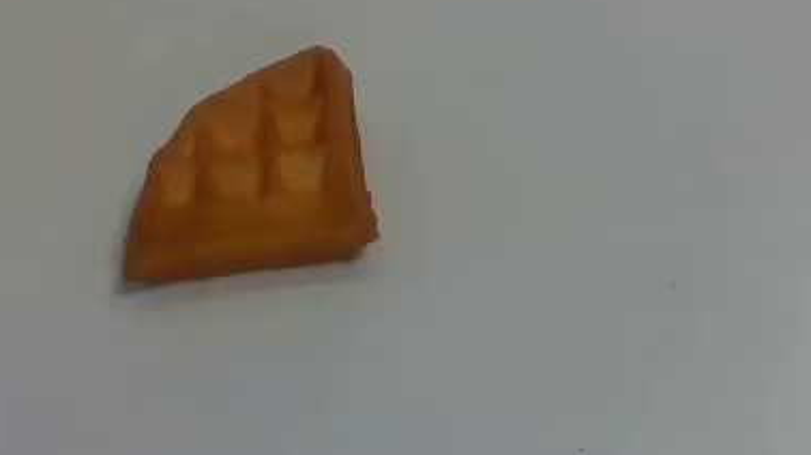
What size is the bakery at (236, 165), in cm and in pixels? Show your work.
Actual size ≈ 7.4 cm
Opposite edges: (147, 177), (362, 150)
Size in pixels = √((362 − 147)² + (177 − 150)²) = 217 px
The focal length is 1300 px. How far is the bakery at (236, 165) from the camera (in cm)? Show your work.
Distance from the camera = focal length × actual size ÷ size in pixels = 1300 × 7.4 ÷ 217 = 44.3 cm
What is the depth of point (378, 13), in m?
0.545
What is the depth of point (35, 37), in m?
0.529
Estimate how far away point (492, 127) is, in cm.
51.0
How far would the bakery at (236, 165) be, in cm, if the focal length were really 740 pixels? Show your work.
Distance from the camera = focal length × actual size ÷ size in pixels = 740 × 7.4 ÷ 217 = 25.2 cm
